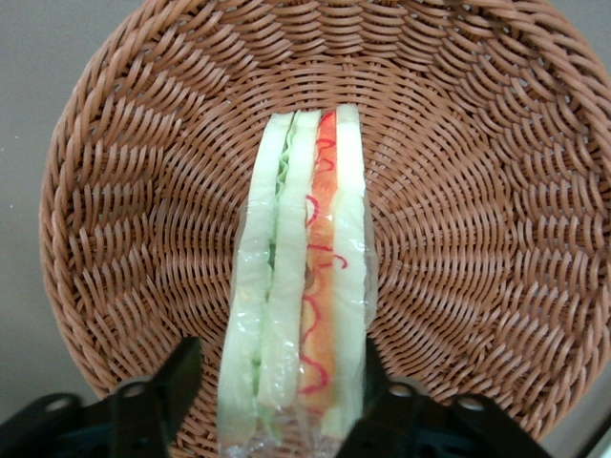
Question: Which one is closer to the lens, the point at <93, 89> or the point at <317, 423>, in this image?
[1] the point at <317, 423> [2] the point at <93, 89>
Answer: [1] the point at <317, 423>

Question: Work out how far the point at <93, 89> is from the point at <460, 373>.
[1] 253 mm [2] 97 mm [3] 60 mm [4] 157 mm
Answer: [1] 253 mm

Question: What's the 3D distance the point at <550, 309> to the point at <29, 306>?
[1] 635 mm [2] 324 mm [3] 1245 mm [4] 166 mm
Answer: [2] 324 mm

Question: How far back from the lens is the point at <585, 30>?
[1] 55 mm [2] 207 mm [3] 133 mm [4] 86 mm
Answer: [2] 207 mm

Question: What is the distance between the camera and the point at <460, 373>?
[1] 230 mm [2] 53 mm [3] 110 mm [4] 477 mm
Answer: [1] 230 mm

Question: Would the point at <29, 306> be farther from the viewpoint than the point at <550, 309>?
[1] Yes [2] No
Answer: [1] Yes

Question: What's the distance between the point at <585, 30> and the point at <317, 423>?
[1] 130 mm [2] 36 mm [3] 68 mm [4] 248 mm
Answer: [4] 248 mm

